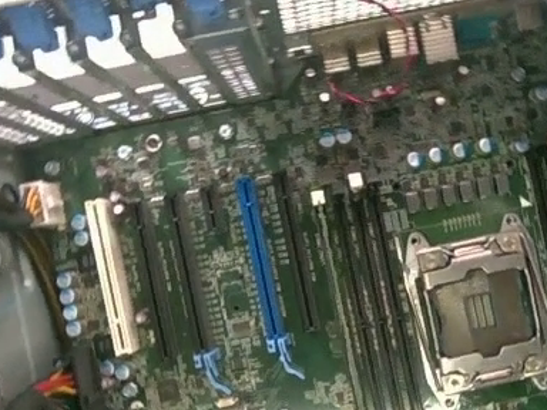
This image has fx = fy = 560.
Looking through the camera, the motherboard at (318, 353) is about 31.4 centimetres away.
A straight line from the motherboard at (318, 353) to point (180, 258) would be 9.4 centimetres long.
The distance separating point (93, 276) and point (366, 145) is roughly 17.2 centimetres.
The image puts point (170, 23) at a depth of 22.1 centimetres.
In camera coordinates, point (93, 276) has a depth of 33.0 centimetres.
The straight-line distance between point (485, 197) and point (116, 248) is 20.9 centimetres.
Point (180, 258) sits 31.9 centimetres from the camera.
